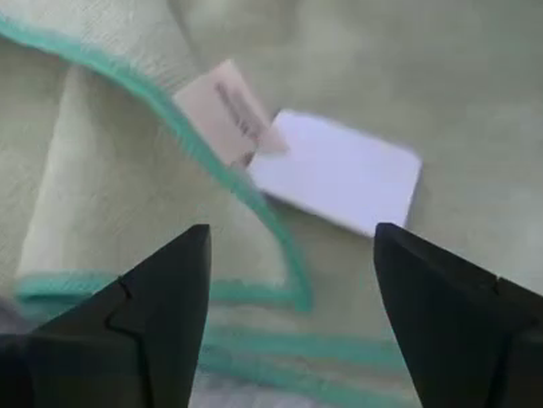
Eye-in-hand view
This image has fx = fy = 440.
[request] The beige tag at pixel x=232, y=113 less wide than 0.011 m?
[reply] no
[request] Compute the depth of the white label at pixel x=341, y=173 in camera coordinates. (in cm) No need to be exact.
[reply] 15 cm
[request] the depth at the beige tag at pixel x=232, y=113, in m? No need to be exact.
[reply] 0.15 m
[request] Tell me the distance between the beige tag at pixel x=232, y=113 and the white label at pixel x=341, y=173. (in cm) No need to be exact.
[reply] 4 cm
